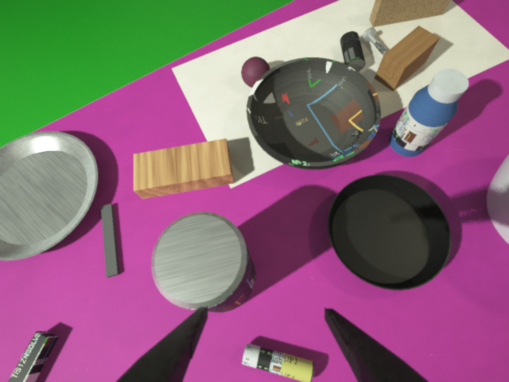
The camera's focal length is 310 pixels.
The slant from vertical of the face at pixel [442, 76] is 90 deg.
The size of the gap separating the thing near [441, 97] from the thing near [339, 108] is 0.023 meters.
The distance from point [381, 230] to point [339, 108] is 0.163 meters.
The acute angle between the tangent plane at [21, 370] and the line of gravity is 90 deg.
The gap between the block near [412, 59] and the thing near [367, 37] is 0.012 meters.
